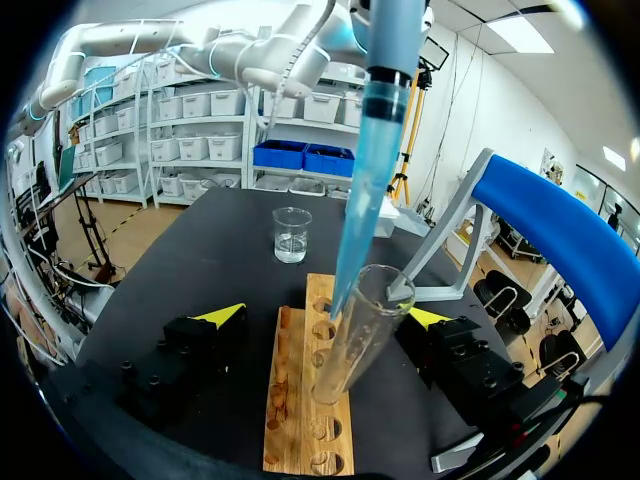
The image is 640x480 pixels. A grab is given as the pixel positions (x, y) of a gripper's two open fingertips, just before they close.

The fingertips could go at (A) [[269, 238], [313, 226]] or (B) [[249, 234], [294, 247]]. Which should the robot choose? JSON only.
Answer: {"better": "A", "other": "slips"}

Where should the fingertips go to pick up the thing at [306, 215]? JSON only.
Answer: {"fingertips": [[266, 229], [315, 232]]}

